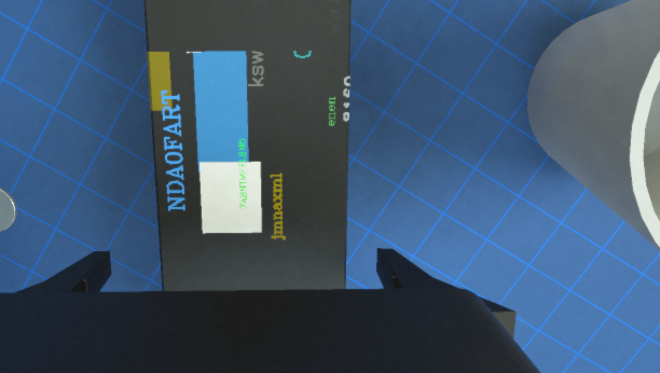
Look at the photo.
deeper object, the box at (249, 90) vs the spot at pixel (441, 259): the spot at pixel (441, 259)
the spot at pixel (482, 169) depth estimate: 20.3 cm
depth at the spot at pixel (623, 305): 22.5 cm
